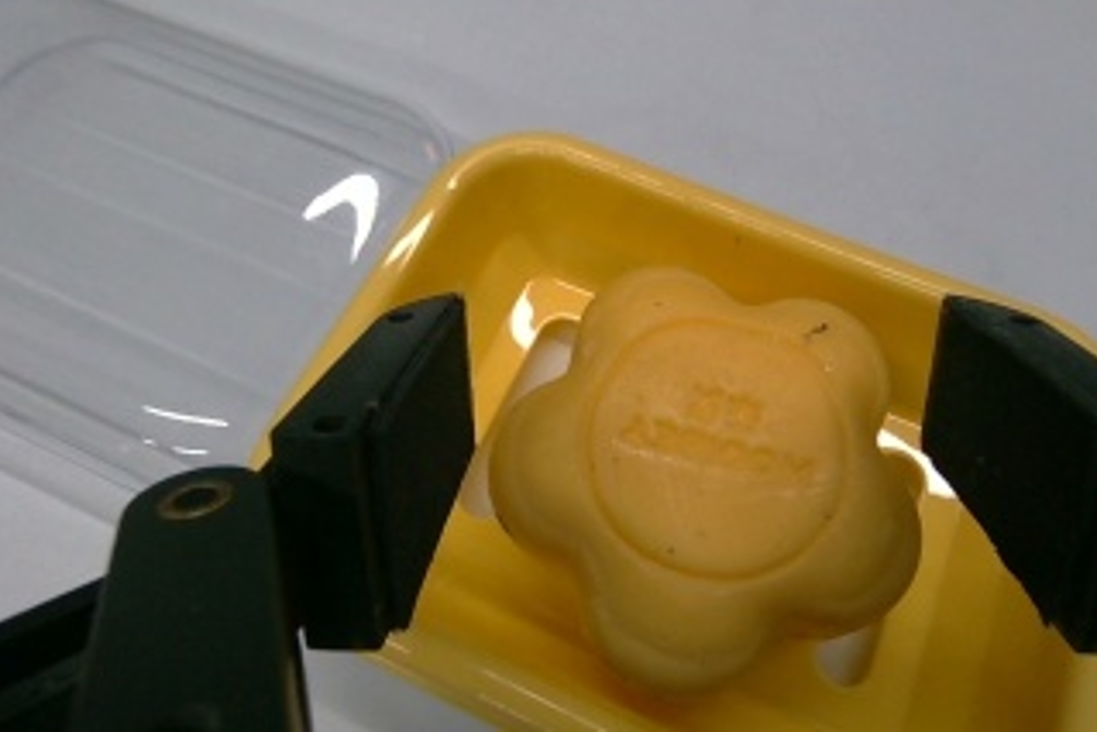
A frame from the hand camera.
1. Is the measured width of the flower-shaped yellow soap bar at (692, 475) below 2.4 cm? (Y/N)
N
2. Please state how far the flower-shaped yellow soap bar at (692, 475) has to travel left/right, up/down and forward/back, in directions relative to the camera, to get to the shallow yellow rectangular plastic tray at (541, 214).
left by 2.6 cm, then up by 4.2 cm, then forward by 4.5 cm
